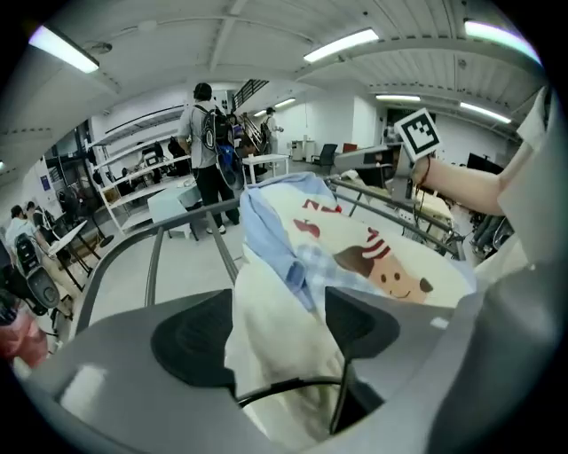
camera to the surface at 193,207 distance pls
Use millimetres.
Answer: 1512 mm
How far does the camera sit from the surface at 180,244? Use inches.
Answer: 61.7 in
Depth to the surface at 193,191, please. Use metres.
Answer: 1.443 m
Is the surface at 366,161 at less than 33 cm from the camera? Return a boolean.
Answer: true
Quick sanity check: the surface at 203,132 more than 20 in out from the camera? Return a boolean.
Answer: true
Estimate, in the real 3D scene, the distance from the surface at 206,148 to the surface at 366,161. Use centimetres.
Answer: 144.3 cm
